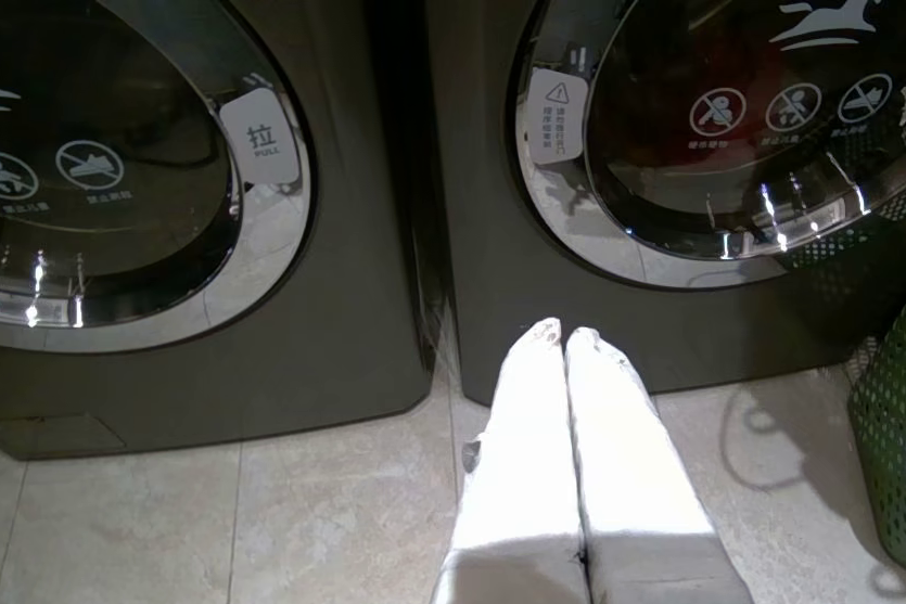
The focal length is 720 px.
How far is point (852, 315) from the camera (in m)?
1.03
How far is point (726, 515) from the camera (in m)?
1.05
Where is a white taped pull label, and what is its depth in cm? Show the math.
Position in the image: (250, 115)
Edge pixels: (245, 94), (276, 184)
Size in the image = √((276 − 245)² + (184 − 94)²) = 95 px
Actual size ≈ 9.0 cm
Depth = focal length × actual size ÷ size in the image = 720 × 9.0 ÷ 95 = 68.2 cm
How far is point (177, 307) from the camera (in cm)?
80.7
